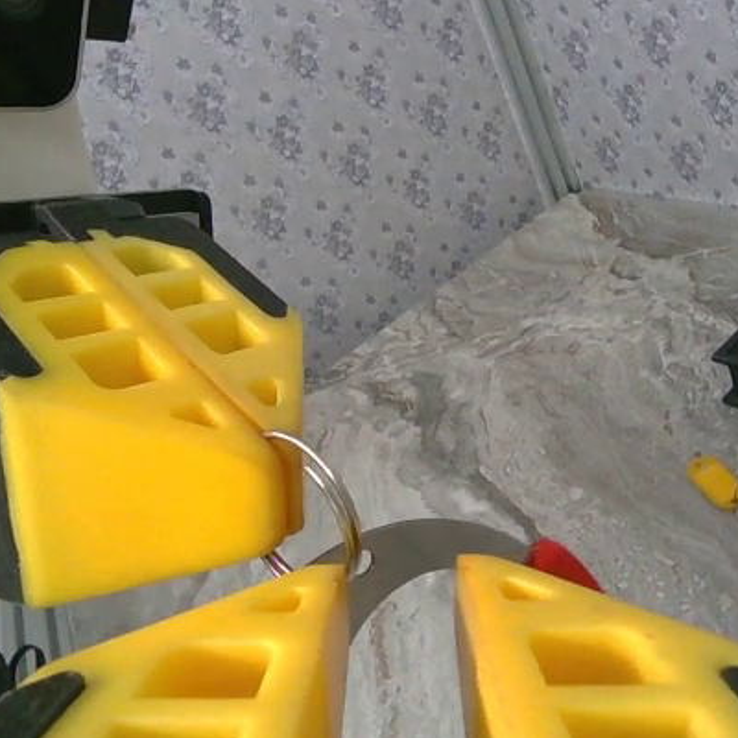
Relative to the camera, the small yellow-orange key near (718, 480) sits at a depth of 0.453 m.
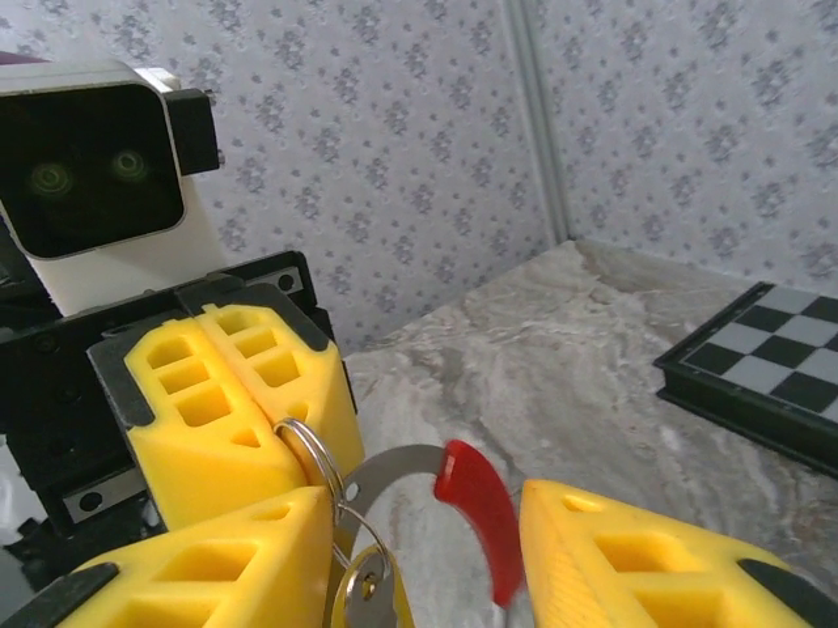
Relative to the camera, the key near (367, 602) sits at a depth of 0.104 m.
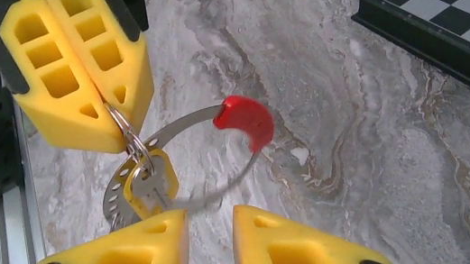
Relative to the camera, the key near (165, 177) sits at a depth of 0.139 m.
